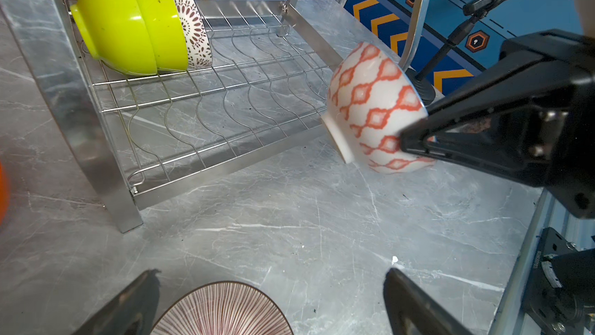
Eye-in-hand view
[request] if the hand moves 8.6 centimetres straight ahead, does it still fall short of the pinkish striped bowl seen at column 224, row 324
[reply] no
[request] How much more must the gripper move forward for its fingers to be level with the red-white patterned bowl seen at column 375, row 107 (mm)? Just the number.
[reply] 97
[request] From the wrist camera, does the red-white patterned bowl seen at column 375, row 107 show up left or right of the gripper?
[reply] right
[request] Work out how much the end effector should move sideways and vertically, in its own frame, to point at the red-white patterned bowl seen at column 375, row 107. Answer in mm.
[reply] right 73, up 38
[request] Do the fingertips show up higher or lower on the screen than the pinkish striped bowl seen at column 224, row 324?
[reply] higher
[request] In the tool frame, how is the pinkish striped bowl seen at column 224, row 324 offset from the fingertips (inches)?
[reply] left 1.6, down 4.9, forward 2.0
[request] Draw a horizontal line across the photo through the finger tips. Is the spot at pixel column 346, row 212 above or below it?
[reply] above
